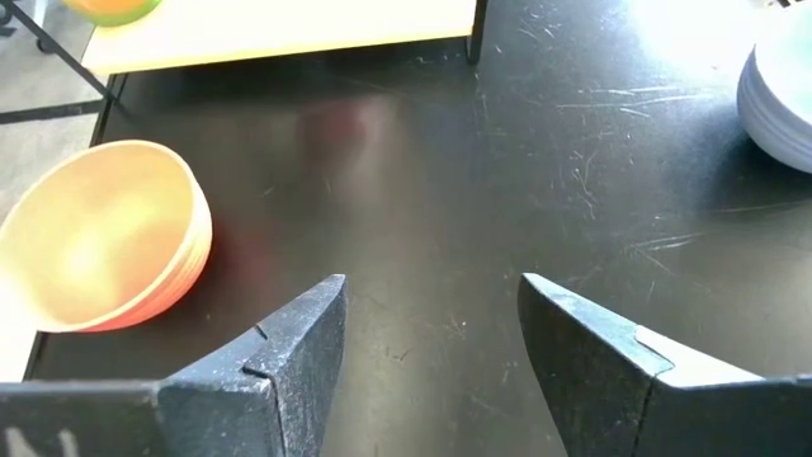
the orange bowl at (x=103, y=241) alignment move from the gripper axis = Left 26.6 cm; down 7.6 cm.
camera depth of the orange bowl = 34.6 cm.
